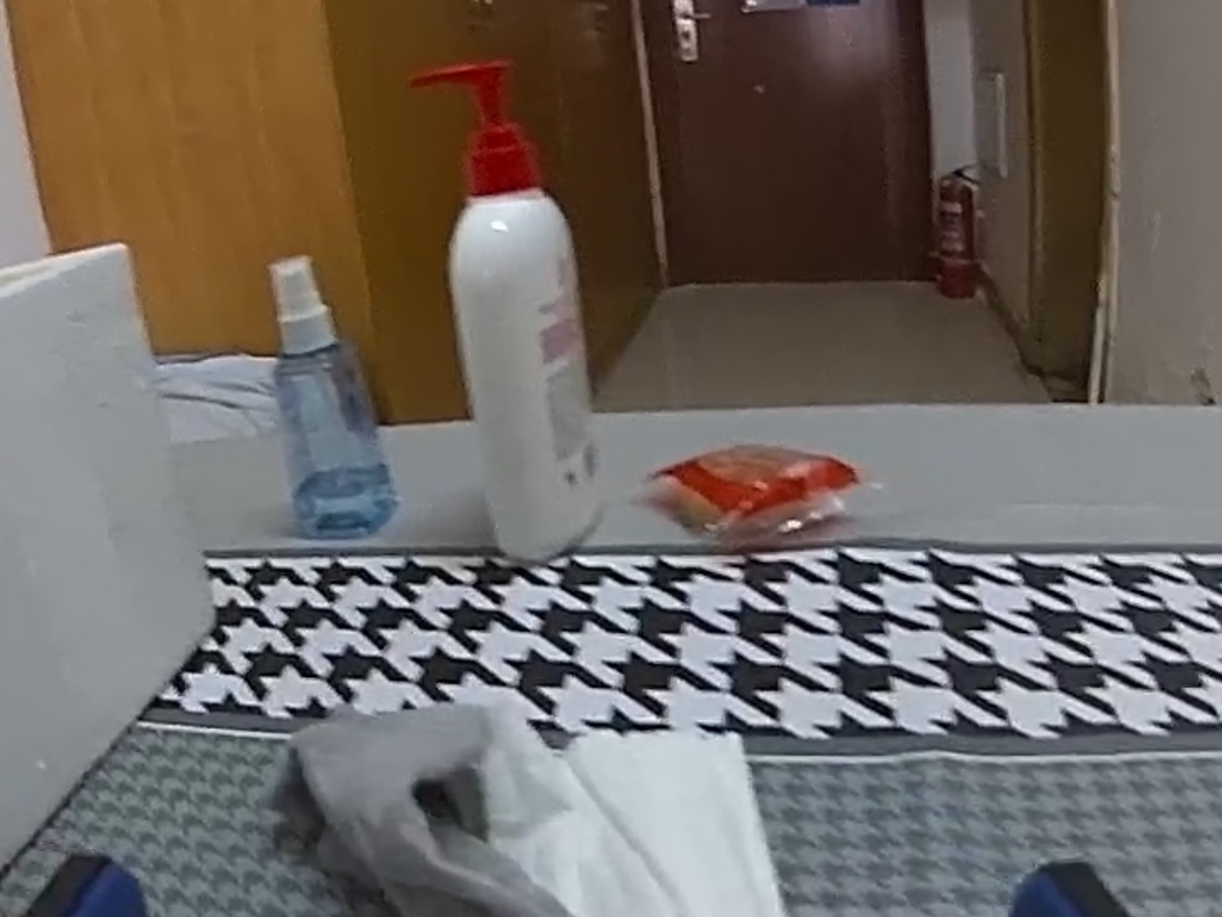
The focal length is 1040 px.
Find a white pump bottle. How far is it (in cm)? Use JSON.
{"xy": [523, 360], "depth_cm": 38.9}
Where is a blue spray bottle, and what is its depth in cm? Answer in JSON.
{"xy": [330, 415], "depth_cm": 45.4}
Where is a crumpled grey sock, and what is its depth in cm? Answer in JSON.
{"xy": [431, 829], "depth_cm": 22.5}
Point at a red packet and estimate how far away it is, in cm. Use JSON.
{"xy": [757, 489], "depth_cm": 41.1}
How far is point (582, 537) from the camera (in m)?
0.44
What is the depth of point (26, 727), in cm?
29.8
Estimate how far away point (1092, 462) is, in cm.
44.8
